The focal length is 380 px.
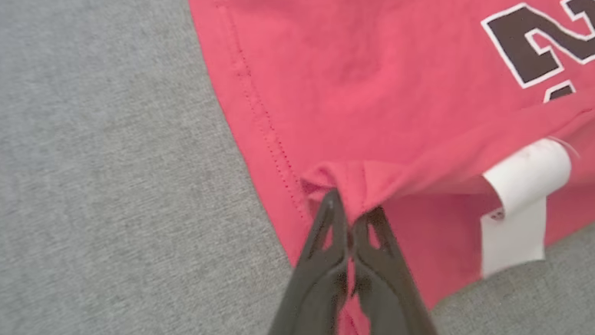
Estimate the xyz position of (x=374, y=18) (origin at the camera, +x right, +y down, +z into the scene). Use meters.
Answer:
(0.039, -0.076, 0.187)

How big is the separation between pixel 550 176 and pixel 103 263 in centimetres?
16.6

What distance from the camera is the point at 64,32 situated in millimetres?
182

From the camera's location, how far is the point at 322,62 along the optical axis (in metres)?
0.18

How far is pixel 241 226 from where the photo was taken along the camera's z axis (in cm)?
15.7

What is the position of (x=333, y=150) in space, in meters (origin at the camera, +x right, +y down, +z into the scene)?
(0.016, -0.007, 0.164)

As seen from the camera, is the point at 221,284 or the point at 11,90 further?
the point at 11,90

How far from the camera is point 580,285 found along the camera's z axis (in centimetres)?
15.9

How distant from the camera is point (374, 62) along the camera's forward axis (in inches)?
7.10

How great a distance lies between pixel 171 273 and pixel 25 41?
125mm

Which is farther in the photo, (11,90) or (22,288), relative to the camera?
(11,90)

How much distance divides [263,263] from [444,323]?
80 millimetres

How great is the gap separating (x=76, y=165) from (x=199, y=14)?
0.286ft

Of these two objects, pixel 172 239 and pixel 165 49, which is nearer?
pixel 172 239

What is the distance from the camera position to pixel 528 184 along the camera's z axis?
115mm

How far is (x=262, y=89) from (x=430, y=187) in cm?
9.1

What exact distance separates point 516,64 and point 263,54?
0.13m

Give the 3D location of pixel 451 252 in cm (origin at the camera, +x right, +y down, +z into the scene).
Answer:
(6.4, 3.6, 15.1)

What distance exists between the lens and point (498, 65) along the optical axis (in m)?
0.18

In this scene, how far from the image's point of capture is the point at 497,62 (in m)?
0.18

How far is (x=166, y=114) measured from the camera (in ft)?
0.56
